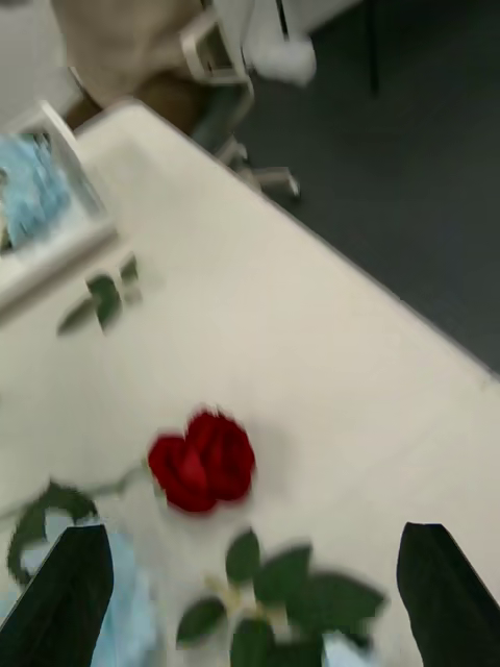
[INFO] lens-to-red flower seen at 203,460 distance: 33 centimetres.
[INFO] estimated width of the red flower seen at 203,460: 9 centimetres.
